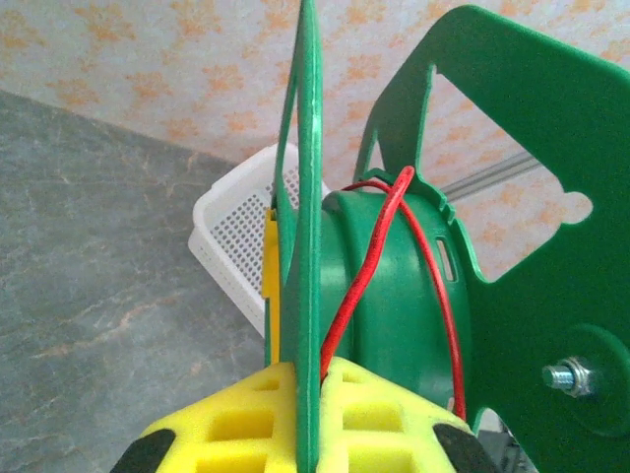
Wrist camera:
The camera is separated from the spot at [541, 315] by 103 mm.
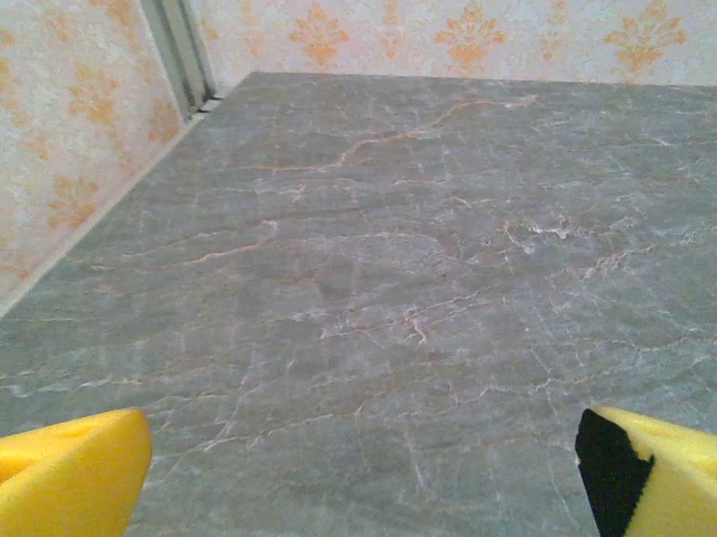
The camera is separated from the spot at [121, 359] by 216 mm.
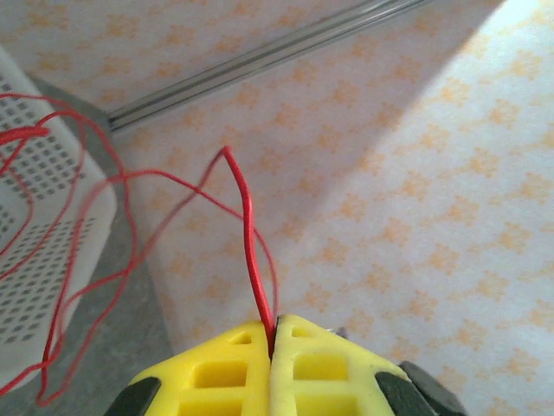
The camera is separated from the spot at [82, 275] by 340 mm.
